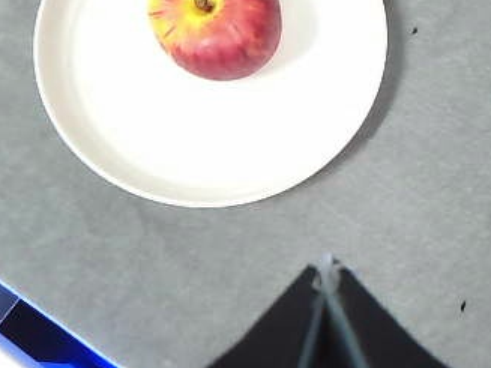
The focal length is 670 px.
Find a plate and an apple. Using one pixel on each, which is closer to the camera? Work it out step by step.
Plate: pixel (186, 140), depth ≈ 39.1 cm
Apple: pixel (212, 0), depth ≈ 35.4 cm
Compare the depths: 35.4 < 39.1
Closer to the camera: apple
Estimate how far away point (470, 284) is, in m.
0.38
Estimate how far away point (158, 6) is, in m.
0.35
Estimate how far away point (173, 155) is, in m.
0.39
